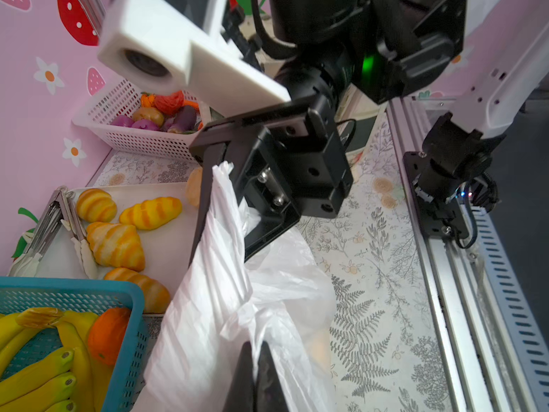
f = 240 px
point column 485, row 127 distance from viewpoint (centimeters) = 34.6
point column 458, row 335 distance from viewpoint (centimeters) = 35.3
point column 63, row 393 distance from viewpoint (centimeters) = 26.0
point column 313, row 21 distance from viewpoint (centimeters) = 15.0
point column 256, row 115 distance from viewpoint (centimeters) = 14.4
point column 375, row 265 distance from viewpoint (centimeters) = 41.6
